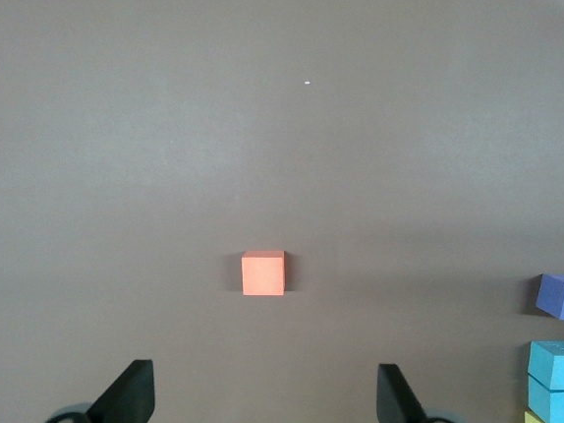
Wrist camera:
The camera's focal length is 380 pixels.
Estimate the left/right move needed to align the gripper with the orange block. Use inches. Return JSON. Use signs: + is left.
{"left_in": 1.3}
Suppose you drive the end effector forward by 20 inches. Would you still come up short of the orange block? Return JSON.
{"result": false}
